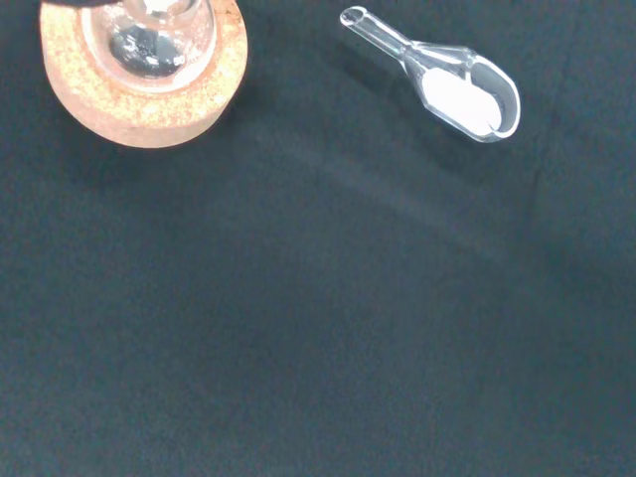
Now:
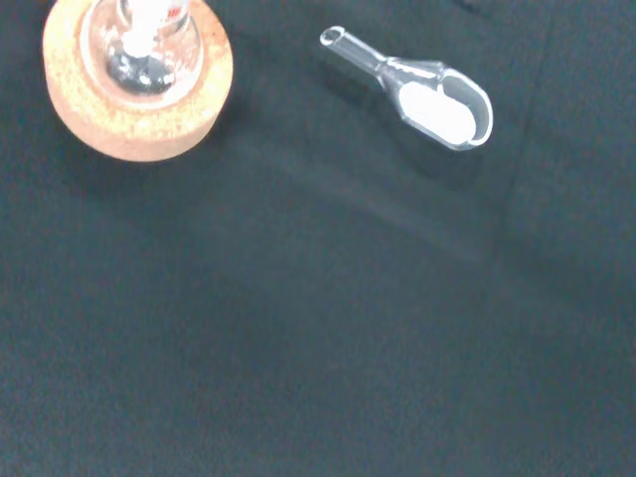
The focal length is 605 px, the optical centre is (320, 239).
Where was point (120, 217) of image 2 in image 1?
[123, 208]
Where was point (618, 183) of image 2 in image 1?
out of view
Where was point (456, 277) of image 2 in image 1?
[476, 277]
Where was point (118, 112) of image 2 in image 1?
[123, 96]
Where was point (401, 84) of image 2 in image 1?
[426, 70]
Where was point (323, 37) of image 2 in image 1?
[343, 17]
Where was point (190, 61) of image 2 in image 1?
[202, 41]
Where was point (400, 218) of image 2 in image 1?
[420, 213]
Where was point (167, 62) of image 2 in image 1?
[176, 41]
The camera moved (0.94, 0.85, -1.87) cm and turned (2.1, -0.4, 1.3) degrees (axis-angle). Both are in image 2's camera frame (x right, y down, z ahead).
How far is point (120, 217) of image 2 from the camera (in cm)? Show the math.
Match in image 1: (123, 208)
Lens distortion: small
Without the rotation = (123, 208) rotated by (-2.1, 0.4, -1.3) degrees = (127, 235)
Disparity in y = 235 - 217 = 18 px
Pixels from centre = 235 - 239 = -4 px
Depth = (focal length * move down - pixels from centre * move ahead) / disparity = (605 * 0.85 - (-4) * (-1.87)) / 18 = (514.25 - 7.48) / 18 = 506.77 / 18 = 28.2 cm
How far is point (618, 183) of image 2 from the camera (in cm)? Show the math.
Match in image 1: out of view, so can't triangulate
Depth by eye ≈ 39.3 cm
